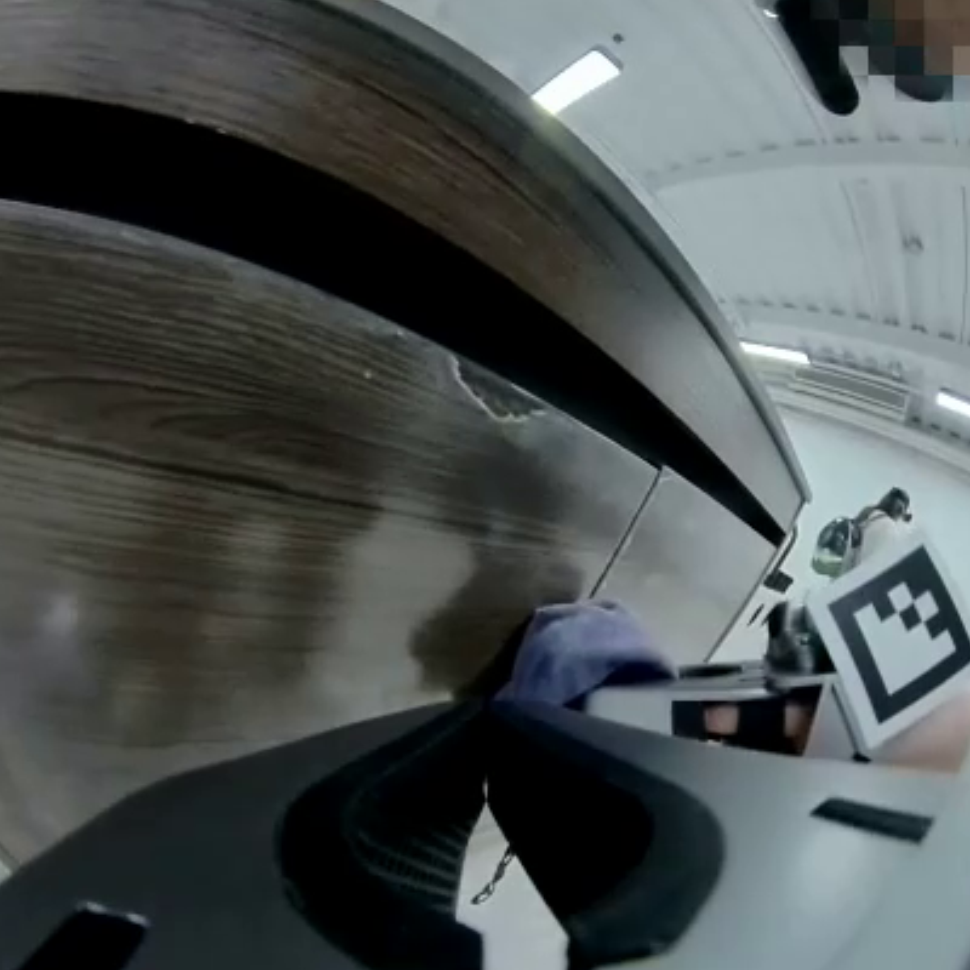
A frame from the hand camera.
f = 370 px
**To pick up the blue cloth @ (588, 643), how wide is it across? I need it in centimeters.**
4.5 centimeters

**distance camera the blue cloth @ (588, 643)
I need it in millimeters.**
170 millimeters

